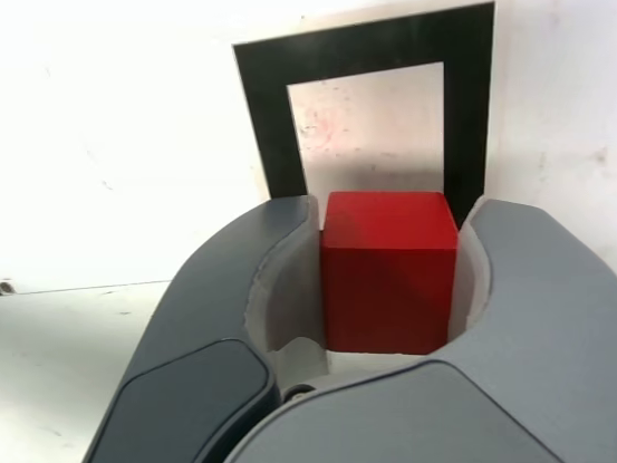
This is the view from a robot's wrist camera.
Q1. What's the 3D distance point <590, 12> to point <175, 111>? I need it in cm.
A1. 16 centimeters

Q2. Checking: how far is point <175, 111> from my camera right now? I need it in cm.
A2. 18 centimeters

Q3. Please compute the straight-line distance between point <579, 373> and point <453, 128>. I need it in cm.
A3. 14 centimeters

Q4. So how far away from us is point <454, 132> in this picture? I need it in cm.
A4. 18 centimeters

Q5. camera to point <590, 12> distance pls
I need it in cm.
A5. 15 centimeters

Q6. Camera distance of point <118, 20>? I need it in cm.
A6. 17 centimeters

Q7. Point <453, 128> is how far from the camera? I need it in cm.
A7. 18 centimeters

